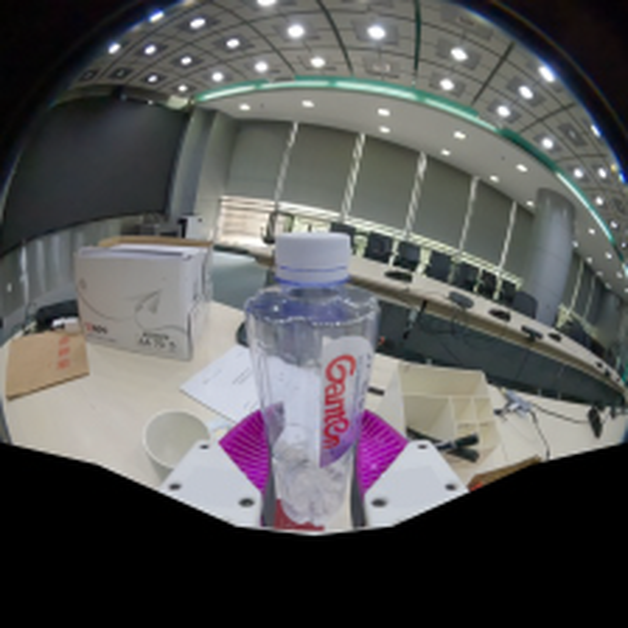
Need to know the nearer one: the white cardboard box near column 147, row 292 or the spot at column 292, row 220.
white cardboard box near column 147, row 292
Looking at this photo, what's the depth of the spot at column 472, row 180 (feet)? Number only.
13.2
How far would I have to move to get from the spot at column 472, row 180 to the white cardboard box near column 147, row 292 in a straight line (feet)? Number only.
19.9
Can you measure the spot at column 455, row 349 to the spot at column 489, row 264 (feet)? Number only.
12.5
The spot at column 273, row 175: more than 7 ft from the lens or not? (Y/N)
Y
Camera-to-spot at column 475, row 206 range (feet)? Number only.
13.9
